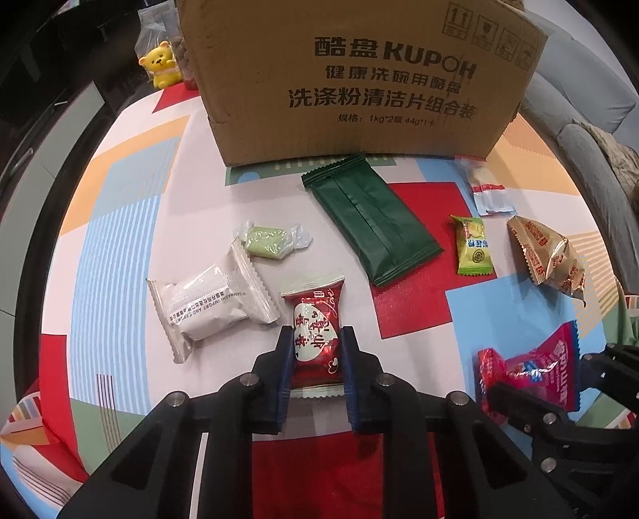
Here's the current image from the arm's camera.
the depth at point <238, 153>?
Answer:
0.156 metres
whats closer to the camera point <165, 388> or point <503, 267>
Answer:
point <165, 388>
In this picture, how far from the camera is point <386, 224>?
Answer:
0.146 metres
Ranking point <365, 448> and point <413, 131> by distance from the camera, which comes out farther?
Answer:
point <413, 131>
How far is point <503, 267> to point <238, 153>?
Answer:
0.213 metres
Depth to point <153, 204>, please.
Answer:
0.168 metres
